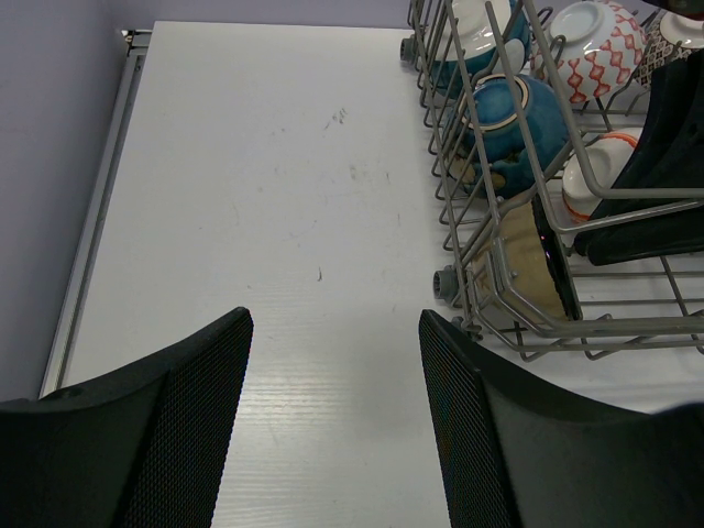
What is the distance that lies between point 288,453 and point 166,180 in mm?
315

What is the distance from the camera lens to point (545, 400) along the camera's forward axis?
7.3 centimetres

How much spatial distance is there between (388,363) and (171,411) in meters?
0.33

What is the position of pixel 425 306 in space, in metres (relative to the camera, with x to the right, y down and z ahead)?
(0.073, 0.039, 0.424)

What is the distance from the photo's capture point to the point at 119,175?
18.62 inches

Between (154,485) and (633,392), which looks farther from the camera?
(633,392)

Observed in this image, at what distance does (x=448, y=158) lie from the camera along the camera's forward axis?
42.9 centimetres

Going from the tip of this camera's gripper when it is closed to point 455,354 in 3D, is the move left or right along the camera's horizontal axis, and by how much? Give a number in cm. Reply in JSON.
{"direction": "right", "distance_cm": 3.1}

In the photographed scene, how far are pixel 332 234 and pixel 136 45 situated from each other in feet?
1.34

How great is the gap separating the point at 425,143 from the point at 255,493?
40.8 centimetres

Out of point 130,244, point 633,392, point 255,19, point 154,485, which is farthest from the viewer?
point 255,19

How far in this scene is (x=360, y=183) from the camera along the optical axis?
485 mm

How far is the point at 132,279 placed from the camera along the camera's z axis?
0.42 m

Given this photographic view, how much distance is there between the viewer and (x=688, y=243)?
0.23 m

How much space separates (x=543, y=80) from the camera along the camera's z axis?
475 millimetres

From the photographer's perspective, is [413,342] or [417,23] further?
[417,23]

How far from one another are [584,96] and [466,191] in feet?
0.55

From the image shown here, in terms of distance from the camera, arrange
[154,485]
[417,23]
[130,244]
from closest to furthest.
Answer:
[154,485], [130,244], [417,23]

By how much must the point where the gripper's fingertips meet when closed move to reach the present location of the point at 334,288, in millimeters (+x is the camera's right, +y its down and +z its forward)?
(-9, 4, 277)

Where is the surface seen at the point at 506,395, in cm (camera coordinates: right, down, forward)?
(2.8, 2.3, 7.6)

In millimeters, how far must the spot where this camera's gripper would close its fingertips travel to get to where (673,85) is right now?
244

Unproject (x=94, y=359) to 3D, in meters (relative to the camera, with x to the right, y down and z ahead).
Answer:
(-0.231, 0.083, 0.384)

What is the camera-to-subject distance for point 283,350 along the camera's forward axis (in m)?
0.40

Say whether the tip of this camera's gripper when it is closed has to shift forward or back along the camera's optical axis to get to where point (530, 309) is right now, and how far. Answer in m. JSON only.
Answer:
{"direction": "forward", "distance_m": 0.112}

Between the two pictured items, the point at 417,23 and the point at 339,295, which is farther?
the point at 417,23

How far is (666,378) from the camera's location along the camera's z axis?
1.322 ft

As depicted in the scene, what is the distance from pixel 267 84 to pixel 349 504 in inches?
18.93
